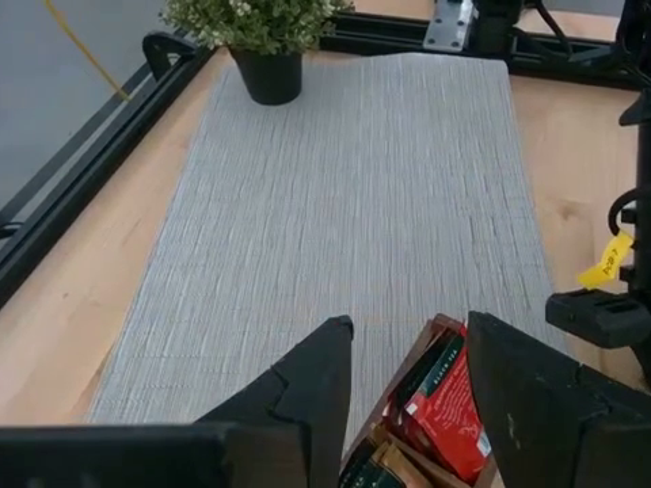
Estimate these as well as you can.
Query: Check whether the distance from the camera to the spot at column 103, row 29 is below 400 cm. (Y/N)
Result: Y
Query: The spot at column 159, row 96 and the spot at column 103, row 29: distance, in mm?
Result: ~2278 mm
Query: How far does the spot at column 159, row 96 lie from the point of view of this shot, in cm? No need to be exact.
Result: ~53 cm
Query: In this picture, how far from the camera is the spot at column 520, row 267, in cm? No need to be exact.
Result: ~36 cm
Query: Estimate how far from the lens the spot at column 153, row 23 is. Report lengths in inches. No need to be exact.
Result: ~93 in
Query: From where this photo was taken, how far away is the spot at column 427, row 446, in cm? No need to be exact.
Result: ~23 cm
